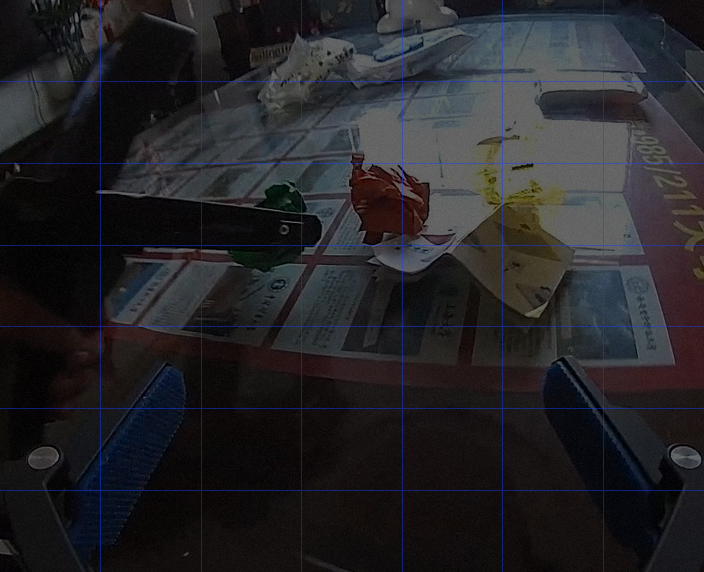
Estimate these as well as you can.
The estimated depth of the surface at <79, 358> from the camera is 6.9 inches.
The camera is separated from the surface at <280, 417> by 7.9 inches.
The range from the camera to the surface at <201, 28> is 84.4 inches.
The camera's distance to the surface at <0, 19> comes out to 53.2 inches.
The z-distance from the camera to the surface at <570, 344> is 7.5 inches.
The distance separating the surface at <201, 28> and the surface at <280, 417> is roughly 101.7 inches.
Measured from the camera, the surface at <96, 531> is 2.6 inches away.
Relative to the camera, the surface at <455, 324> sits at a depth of 8.7 inches.
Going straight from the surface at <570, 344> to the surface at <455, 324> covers 2.3 inches.
